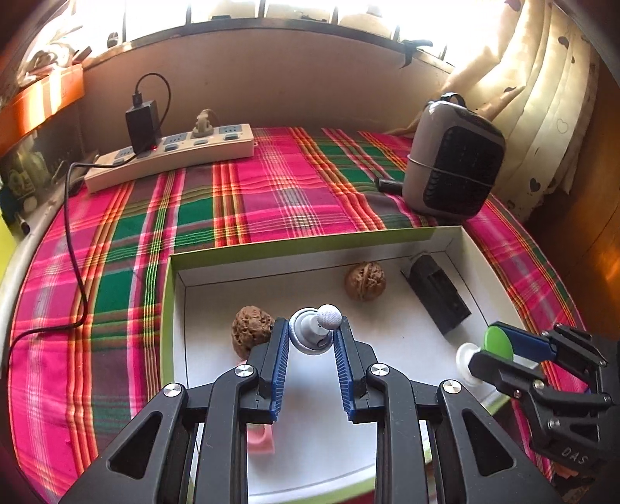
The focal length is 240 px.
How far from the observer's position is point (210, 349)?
130mm

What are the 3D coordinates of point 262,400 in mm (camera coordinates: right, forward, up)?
(-16, 70, -46)

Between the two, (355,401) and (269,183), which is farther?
(269,183)

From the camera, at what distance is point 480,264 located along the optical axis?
170 millimetres

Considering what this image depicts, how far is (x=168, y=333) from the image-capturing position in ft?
0.348

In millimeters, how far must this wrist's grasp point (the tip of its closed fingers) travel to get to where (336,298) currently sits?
41

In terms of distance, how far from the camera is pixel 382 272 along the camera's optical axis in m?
0.157

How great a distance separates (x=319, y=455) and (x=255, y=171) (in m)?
0.276

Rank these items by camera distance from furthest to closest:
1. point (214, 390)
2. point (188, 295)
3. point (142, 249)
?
point (142, 249) → point (188, 295) → point (214, 390)

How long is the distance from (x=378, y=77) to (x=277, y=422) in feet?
1.842

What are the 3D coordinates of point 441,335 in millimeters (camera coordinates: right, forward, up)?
(99, 155, -54)

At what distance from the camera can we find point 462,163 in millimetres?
193

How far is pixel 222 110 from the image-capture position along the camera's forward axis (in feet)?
1.197

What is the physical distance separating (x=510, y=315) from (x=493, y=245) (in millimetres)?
144

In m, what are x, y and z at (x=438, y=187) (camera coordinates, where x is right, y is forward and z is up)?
(0.133, 0.214, 0.080)

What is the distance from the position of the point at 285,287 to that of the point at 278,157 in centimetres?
20.5

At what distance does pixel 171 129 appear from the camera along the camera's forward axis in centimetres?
35.5

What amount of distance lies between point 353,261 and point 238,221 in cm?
10.5

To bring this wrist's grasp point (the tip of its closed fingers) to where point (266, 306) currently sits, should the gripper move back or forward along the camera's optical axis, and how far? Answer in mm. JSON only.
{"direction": "forward", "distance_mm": 24}

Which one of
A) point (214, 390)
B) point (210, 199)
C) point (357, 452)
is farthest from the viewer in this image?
point (210, 199)

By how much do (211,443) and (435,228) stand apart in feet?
0.662

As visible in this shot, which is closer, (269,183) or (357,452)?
(357,452)

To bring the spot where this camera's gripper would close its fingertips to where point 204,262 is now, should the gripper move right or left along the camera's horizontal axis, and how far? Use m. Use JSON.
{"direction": "left", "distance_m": 0.066}

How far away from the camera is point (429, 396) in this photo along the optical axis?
65mm

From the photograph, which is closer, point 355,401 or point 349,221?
point 355,401

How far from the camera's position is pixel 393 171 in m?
0.315

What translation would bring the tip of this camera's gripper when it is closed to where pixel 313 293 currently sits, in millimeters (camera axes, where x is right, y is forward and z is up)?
(3, 34, 14)
